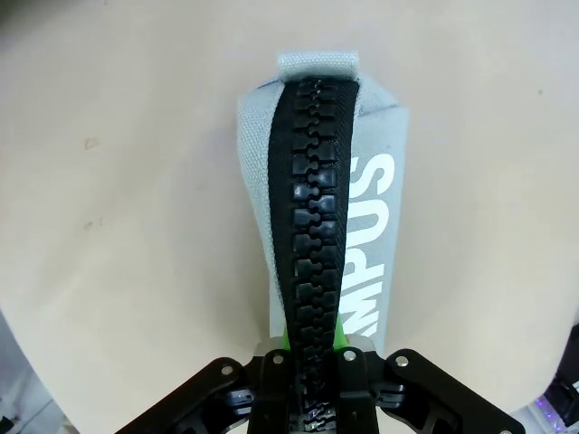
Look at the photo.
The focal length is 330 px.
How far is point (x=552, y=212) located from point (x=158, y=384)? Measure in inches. 14.6 inches
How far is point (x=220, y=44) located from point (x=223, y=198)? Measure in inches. 3.8 inches
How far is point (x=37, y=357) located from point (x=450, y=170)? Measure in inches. 16.2 inches
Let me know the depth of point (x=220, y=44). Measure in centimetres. 17.7 centimetres
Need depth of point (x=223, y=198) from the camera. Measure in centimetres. 20.6 centimetres
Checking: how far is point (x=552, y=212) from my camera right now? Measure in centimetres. 21.3 centimetres
